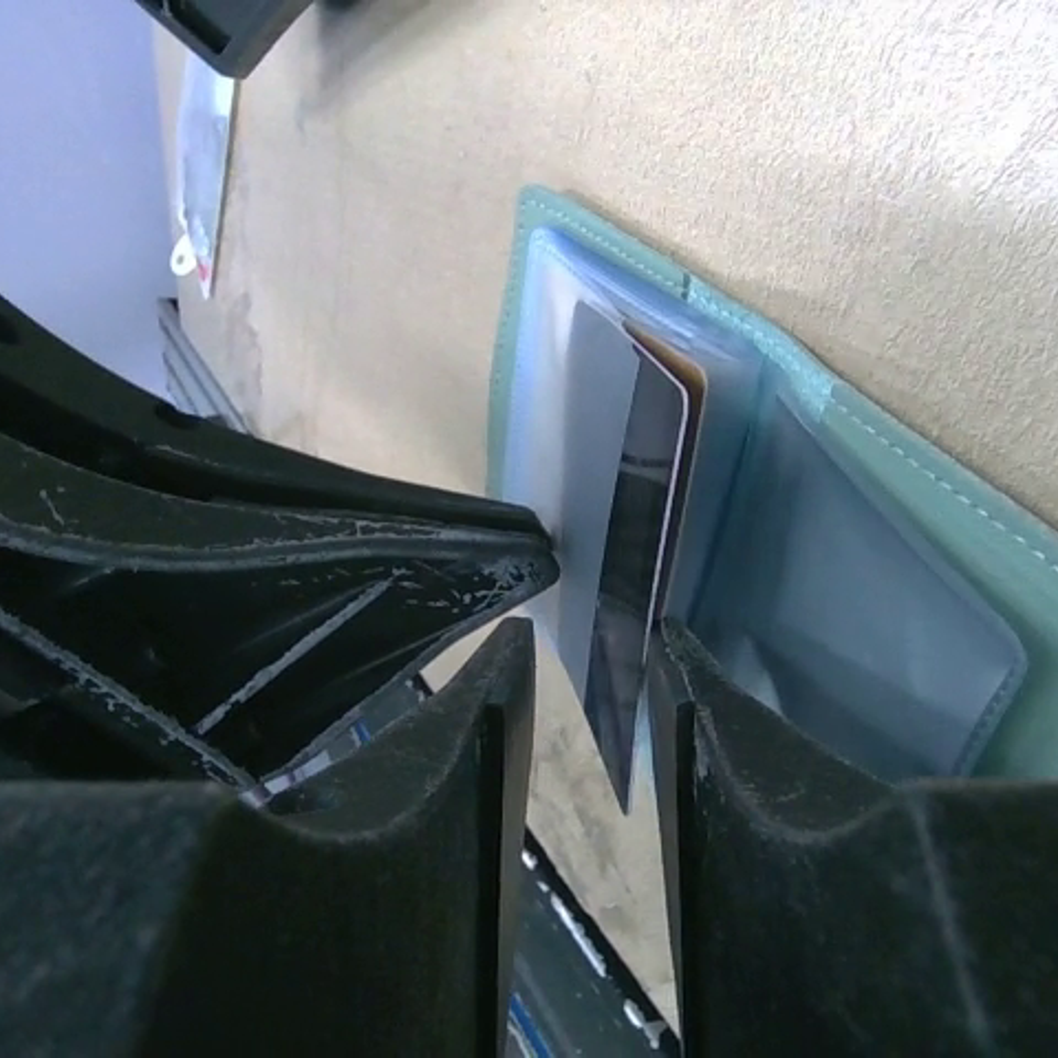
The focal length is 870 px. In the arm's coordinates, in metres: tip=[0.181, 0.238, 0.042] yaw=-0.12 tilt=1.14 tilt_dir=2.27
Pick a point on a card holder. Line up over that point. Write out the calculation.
Card holder: at (922, 627)
Spot straight below the gripper: (722, 605)
Error right in the image ≈ 0.047 m
Error up in the image ≈ 0.010 m (measured in the arm's xy plane; from this camera angle, the point appears below the landing spot)
Image right, in the arm's axes = (cos(yaw), sin(yaw)) = (cos(-0.12), sin(-0.12)) = (0.993, -0.120)
Image up, in the arm's axes = (-sin(yaw), cos(yaw)) = (0.120, 0.993)
Move = error right · image right + error up · image up = 0.047 · (0.993, -0.120) + 0.010 · (0.120, 0.993) = (0.048, 0.004) m
New position = tip + move = (0.181, 0.238) + (0.048, 0.004) = (0.229, 0.242) m
Length of the move = √(0.048² + 0.004²) = 0.048 m
Lined up before moving (within 0.02 m)? 0.048 ≥ 0.02, so no
